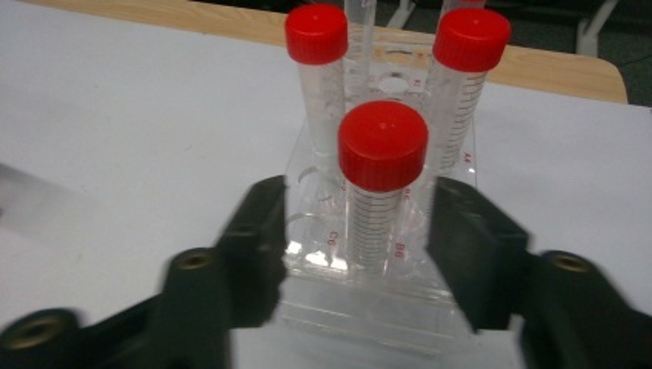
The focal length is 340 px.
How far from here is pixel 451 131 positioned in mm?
126

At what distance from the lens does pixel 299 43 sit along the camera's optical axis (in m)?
0.107

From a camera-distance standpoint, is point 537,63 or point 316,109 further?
point 537,63

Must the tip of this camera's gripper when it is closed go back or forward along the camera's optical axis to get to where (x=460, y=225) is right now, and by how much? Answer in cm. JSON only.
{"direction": "back", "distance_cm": 3.2}

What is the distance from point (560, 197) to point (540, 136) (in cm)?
5.4

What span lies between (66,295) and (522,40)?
1655 mm

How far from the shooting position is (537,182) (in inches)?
8.58

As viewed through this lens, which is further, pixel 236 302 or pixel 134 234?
pixel 134 234

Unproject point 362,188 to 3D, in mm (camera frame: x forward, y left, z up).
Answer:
(76, -8, -1)

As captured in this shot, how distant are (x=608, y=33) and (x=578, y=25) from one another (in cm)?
13.0

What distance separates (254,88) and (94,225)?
0.161 metres

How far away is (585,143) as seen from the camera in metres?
0.233

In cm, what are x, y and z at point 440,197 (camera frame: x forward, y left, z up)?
(8.9, -3.1, -0.4)

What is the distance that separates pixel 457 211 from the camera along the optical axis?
3.21 inches

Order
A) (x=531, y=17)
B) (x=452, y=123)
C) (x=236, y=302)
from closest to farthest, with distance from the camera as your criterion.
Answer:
(x=236, y=302) < (x=452, y=123) < (x=531, y=17)

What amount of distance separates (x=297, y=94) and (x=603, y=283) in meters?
0.255

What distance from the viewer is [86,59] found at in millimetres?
341

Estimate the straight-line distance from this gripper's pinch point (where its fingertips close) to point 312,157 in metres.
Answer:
0.045

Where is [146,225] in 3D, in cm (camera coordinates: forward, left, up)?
(21.6, 11.6, -2.7)

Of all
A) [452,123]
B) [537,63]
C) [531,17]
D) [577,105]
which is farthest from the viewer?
[531,17]

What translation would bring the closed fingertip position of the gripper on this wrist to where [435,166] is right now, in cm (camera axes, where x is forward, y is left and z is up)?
(2.1, -3.5, 1.3)

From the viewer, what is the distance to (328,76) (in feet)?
0.382

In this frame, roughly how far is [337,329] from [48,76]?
369mm

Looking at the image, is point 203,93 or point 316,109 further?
point 203,93

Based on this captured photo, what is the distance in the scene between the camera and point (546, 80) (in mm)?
307

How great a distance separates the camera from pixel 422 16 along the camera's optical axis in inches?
60.63

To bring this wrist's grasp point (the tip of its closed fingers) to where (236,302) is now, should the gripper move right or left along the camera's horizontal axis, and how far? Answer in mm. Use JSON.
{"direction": "left", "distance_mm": 29}
